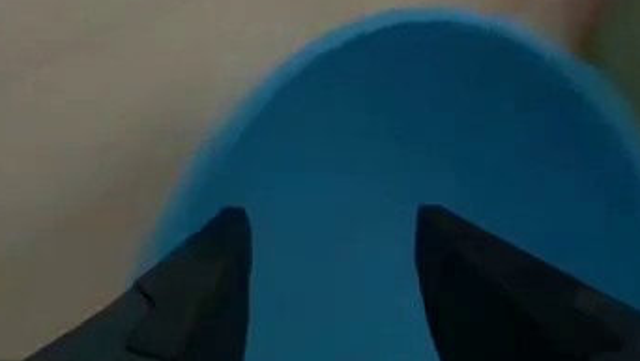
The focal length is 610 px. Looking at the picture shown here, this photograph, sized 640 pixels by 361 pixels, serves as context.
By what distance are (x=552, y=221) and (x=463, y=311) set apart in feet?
0.35

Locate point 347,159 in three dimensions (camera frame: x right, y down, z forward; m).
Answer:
(0.007, -0.006, 0.169)

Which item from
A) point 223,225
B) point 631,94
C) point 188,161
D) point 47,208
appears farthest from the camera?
point 631,94

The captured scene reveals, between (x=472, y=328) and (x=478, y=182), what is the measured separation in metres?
0.10

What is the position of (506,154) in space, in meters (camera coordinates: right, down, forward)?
(0.052, -0.008, 0.174)

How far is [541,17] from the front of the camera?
267 mm

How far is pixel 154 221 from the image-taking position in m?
0.17

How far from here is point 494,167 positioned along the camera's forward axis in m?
0.18

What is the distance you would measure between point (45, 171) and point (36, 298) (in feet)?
0.10

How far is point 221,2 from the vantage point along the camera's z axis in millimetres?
185

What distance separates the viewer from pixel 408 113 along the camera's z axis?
0.535 feet

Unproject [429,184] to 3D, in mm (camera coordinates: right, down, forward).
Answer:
(32, 1, 182)

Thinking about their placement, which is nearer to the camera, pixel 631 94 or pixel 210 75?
pixel 210 75

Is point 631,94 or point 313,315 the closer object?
point 313,315

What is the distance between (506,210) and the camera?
0.18m

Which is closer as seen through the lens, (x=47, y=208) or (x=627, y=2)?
(x=47, y=208)

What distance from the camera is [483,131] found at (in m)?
0.17

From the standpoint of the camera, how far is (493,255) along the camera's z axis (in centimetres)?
8.5

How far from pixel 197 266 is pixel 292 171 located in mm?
86

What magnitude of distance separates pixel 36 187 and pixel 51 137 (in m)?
0.01

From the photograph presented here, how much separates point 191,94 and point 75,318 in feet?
0.23

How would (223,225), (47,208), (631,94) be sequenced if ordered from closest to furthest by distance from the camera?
1. (223,225)
2. (47,208)
3. (631,94)

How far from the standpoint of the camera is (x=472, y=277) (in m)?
0.08
